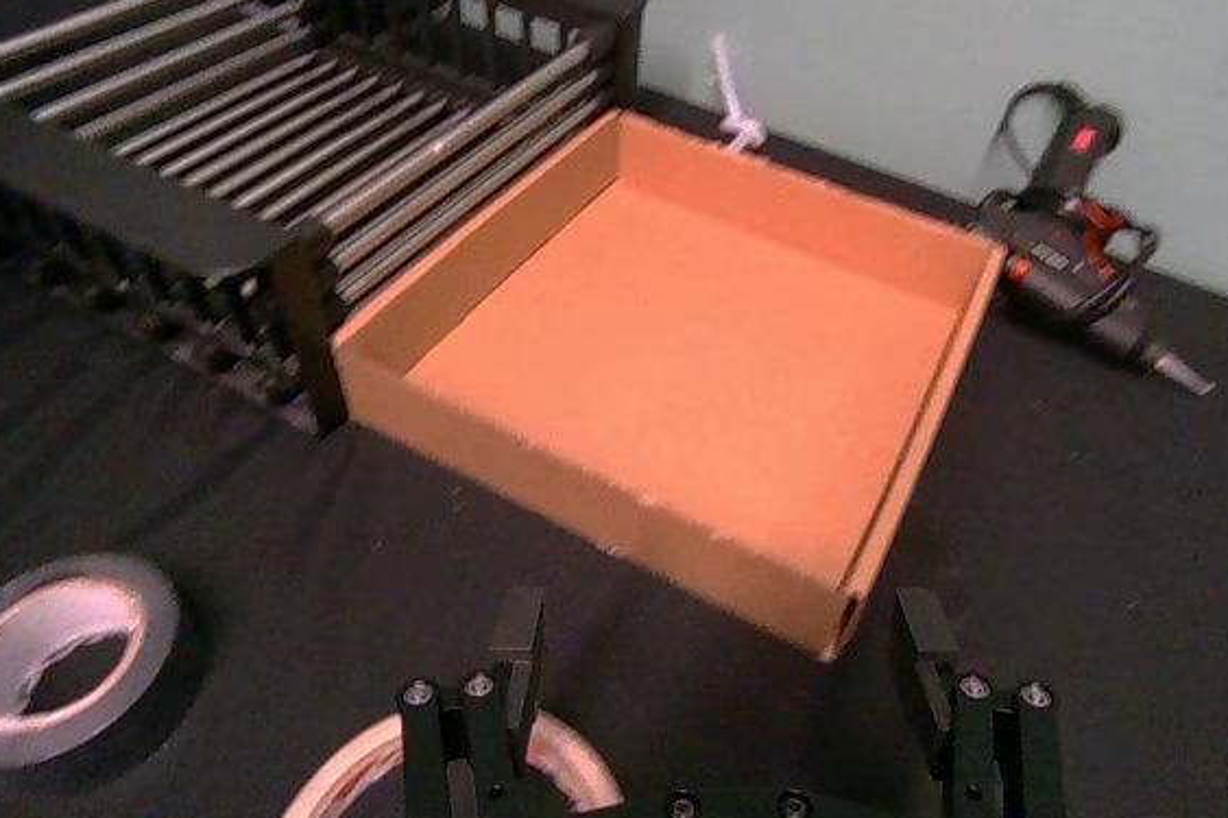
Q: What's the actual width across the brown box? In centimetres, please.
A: ~19.9 cm
